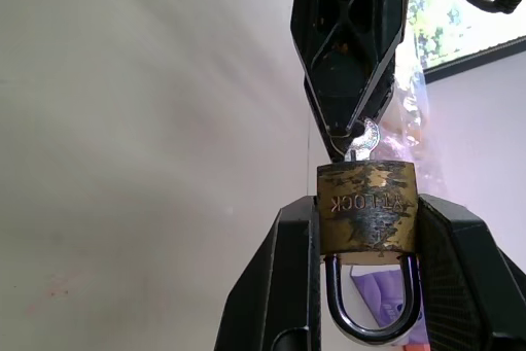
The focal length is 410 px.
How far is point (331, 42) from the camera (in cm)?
10.4
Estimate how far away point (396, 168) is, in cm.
9.5
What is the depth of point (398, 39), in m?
0.105
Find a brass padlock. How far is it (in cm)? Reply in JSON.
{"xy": [365, 198], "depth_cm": 9.2}
